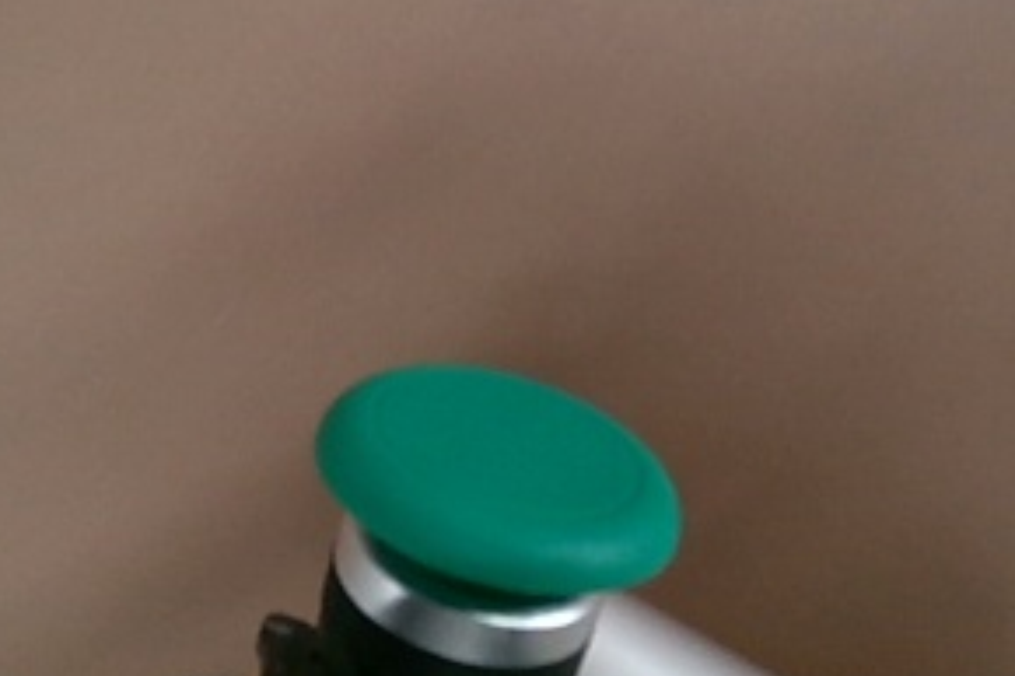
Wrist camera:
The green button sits 14 centimetres from the camera.
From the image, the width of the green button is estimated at 4 centimetres.
